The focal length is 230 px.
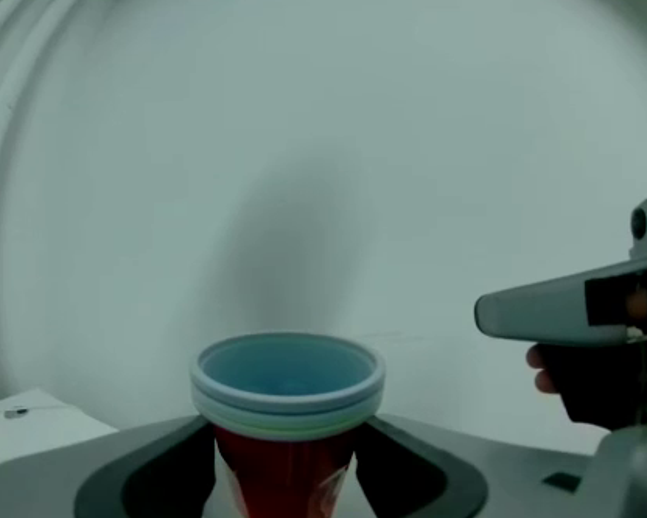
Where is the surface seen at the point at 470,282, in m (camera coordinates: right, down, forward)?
(0.272, 0.035, 0.408)

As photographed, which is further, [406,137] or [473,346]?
[406,137]

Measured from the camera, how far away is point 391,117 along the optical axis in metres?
0.459

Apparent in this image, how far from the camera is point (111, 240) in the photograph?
17.14 inches

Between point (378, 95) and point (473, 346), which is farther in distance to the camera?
point (378, 95)

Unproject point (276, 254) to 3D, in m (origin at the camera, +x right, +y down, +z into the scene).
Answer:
(-0.086, -0.010, 0.426)

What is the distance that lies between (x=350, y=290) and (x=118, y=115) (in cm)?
77.7

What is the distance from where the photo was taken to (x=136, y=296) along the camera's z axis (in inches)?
16.48

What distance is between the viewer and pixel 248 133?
460 millimetres

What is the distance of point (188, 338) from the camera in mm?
409

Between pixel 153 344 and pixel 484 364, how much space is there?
688 millimetres

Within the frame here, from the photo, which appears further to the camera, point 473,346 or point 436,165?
point 436,165

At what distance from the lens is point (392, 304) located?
409mm

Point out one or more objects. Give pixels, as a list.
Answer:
- paper cups (288, 408)

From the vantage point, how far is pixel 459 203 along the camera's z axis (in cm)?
43.3

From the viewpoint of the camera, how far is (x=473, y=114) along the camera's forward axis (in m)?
0.458

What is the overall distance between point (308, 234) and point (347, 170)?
143 mm

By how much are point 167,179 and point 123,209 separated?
138 mm
